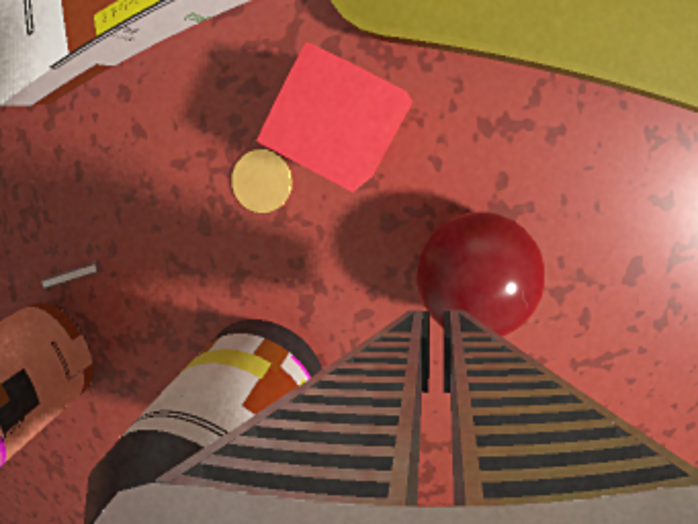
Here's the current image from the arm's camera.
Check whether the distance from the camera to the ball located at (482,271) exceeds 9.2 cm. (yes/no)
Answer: Yes
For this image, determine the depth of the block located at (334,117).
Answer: 12.3 cm
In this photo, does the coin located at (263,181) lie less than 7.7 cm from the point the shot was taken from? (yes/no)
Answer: No
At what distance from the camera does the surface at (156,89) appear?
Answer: 17.5 cm
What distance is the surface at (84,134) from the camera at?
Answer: 18.6 cm
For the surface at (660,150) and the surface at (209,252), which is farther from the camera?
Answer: The surface at (209,252)
